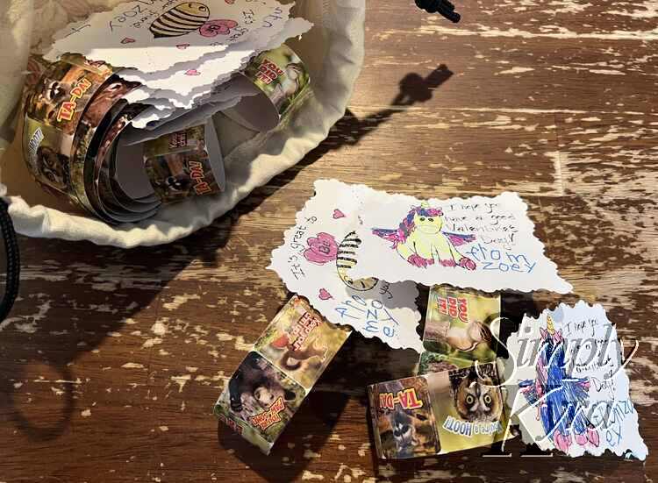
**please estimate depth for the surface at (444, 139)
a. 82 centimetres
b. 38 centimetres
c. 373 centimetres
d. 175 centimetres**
b

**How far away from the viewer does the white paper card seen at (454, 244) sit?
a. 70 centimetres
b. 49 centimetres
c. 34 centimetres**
c

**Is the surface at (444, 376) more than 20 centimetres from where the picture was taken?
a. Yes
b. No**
a

